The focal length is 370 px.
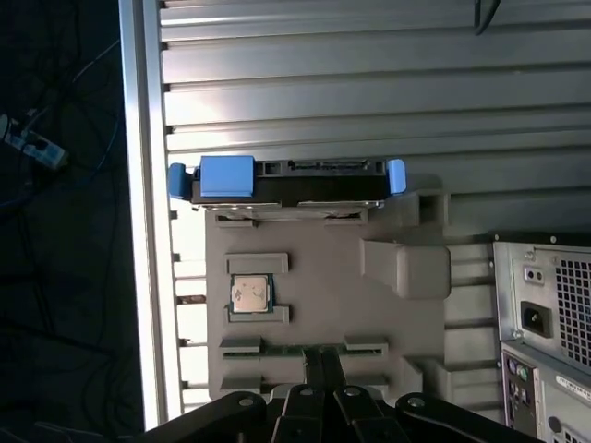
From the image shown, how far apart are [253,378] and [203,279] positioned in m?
0.10

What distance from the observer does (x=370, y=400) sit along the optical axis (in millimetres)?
106

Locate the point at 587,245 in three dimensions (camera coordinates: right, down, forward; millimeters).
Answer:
(184, 12, 227)

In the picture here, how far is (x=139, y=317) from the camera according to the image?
13.33 inches

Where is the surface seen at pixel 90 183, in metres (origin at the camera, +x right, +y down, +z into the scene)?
(-0.654, -0.138, 1.153)

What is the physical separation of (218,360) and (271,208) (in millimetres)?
194

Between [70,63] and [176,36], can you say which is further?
[70,63]

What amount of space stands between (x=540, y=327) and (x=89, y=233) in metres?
1.21

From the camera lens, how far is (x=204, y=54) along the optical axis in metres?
0.34

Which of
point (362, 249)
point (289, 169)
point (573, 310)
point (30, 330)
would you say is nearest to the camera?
point (289, 169)

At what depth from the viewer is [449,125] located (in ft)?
1.13

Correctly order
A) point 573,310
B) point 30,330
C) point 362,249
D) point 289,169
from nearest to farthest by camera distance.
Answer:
point 289,169 < point 573,310 < point 362,249 < point 30,330

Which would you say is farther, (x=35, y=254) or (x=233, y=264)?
(x=35, y=254)

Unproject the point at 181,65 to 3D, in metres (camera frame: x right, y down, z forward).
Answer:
(-0.107, -0.151, 0.340)

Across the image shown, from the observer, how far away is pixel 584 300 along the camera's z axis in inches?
9.95

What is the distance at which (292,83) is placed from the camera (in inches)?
13.50

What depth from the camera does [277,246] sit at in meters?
0.33

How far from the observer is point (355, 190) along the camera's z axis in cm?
18.6

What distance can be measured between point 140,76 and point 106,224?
3.085 feet

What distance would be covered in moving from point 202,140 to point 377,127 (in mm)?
164

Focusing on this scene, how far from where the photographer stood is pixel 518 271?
32.3cm

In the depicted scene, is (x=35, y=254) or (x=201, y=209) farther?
(x=35, y=254)

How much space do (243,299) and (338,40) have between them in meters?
0.26
